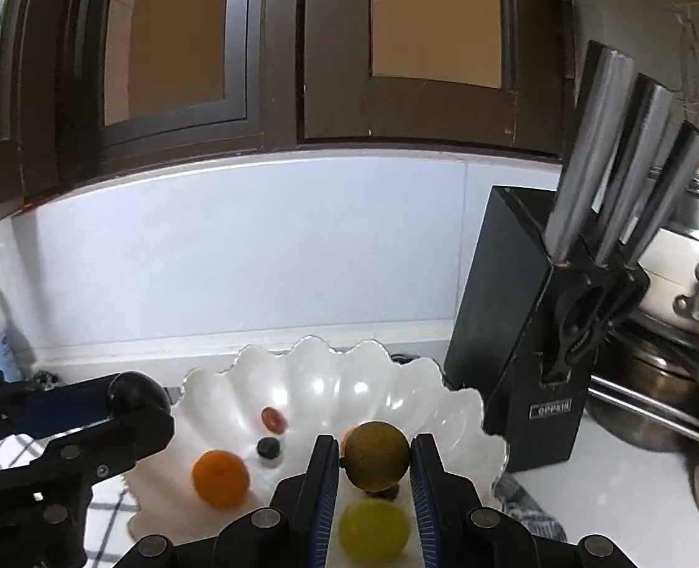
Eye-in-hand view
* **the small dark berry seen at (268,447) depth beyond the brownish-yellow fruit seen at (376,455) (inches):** 7.7
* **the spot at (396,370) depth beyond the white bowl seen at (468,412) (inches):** 2.7
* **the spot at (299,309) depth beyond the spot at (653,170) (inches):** 9.9
